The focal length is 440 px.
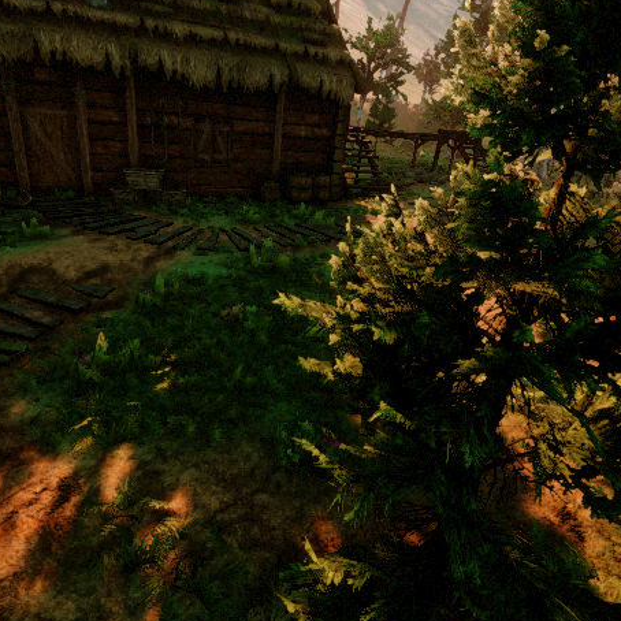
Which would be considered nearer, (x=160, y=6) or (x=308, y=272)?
(x=308, y=272)

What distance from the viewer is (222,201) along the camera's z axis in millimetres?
12311

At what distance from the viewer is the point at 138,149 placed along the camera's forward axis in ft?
36.8

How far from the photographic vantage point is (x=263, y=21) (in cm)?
1215

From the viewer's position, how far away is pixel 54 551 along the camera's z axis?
10.1 feet

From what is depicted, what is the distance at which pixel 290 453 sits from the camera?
392cm

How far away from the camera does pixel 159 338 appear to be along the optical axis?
566 centimetres

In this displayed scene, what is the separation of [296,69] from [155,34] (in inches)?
142

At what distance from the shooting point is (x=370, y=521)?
3.62m

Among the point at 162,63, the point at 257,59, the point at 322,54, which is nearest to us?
the point at 162,63

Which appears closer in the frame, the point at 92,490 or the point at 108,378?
the point at 92,490

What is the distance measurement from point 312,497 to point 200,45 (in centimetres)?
1128

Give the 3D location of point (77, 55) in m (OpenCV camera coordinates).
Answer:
(-5.25, -5.72, 9.61)

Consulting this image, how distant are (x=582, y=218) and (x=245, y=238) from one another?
7.51m

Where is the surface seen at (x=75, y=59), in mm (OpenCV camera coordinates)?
(-5296, -5644, 9643)

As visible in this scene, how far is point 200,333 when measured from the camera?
19.1 ft

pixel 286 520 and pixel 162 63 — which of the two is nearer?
pixel 286 520

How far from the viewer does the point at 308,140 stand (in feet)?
43.3

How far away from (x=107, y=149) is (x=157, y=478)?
9827mm

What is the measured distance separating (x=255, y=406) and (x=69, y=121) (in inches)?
377

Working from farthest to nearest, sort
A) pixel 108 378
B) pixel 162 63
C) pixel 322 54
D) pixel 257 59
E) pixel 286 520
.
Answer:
1. pixel 322 54
2. pixel 257 59
3. pixel 162 63
4. pixel 108 378
5. pixel 286 520

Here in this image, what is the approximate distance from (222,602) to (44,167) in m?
11.1

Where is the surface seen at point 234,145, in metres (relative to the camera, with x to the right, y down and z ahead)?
(-2.17, -4.65, 12.28)
